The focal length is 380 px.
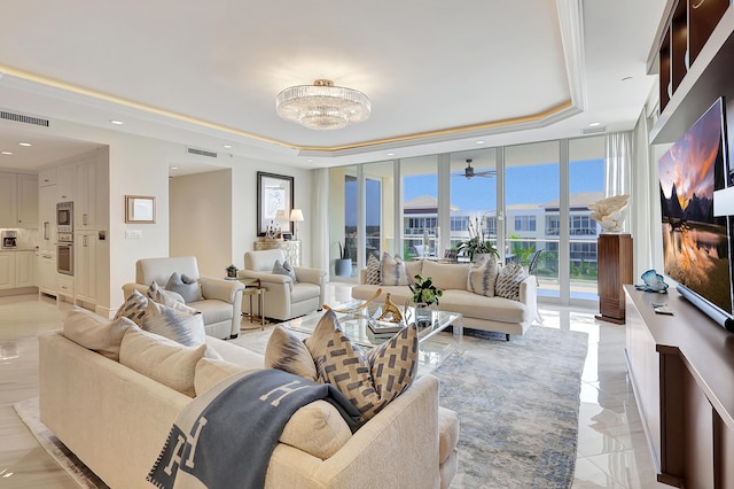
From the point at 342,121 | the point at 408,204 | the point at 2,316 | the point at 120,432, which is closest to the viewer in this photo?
the point at 120,432

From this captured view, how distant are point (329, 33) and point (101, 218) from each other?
424 centimetres

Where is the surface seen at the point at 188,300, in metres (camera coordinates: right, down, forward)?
(-1.85, 0.58, 3.90)

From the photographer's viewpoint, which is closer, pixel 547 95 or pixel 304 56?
pixel 304 56

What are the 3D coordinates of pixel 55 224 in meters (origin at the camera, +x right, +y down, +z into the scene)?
(-5.14, -0.33, 6.21)

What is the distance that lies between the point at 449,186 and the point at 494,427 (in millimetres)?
5232

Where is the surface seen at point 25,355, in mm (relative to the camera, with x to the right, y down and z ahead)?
(-3201, 1038, 3529)

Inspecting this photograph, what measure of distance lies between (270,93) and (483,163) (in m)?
4.02

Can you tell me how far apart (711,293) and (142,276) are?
177 inches

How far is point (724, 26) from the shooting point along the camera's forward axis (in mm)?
1380

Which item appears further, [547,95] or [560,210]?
[560,210]

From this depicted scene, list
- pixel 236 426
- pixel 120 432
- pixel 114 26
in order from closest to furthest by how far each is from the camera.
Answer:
pixel 236 426
pixel 120 432
pixel 114 26

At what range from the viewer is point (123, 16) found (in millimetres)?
2643

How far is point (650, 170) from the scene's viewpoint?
4.32 metres

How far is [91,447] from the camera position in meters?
1.66

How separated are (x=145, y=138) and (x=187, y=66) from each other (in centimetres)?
245

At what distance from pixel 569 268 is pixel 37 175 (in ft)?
31.9

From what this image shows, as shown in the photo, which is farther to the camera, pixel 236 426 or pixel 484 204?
pixel 484 204

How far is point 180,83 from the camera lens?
3.81 metres

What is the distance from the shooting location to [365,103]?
147 inches

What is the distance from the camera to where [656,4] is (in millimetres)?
2389

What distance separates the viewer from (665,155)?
2572 millimetres

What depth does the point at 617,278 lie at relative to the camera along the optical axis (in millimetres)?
4586
